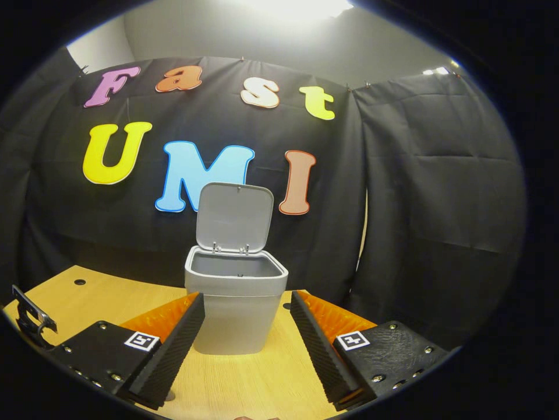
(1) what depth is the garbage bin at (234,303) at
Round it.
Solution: 26 cm
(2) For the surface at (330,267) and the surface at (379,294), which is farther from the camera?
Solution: the surface at (330,267)
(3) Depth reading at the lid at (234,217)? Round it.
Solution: 46 cm
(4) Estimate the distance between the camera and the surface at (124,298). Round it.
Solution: 37 cm
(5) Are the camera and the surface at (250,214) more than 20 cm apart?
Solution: yes
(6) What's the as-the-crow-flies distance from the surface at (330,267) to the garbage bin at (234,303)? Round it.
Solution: 68 cm
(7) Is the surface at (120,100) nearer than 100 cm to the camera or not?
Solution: yes
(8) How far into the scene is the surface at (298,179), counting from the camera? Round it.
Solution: 77 cm
